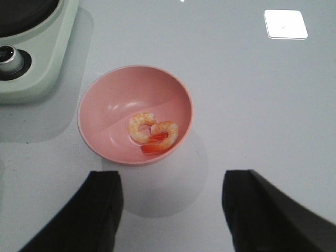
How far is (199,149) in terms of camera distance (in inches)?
13.62

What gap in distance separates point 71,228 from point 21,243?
0.27 metres

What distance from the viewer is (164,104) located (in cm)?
35.6

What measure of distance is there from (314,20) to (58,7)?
1.423 ft

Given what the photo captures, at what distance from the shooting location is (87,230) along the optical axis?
3.09 inches

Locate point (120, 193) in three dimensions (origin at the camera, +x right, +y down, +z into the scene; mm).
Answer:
(-19, 31, 110)

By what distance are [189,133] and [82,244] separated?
0.29 metres

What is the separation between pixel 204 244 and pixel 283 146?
0.17m

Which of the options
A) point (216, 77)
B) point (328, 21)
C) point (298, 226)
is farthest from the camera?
point (328, 21)

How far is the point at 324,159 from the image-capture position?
34.1 centimetres

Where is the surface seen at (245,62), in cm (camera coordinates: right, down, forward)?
(12.7, -9.2, 41.9)

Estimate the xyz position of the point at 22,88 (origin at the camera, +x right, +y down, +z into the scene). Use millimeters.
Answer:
(-175, -38, 318)

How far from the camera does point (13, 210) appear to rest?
0.31 m

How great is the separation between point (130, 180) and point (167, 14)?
30.9 cm

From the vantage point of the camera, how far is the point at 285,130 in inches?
14.20

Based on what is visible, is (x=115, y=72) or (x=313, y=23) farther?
(x=313, y=23)

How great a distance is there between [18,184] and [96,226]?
0.29 m

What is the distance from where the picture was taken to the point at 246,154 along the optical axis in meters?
0.34

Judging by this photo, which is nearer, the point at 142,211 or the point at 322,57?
the point at 142,211

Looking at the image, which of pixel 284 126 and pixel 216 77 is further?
pixel 216 77

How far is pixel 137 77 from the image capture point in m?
0.34

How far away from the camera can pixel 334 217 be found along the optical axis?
12.06 inches

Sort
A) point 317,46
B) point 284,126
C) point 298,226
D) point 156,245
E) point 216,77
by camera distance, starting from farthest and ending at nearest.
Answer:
point 317,46 → point 216,77 → point 284,126 → point 156,245 → point 298,226
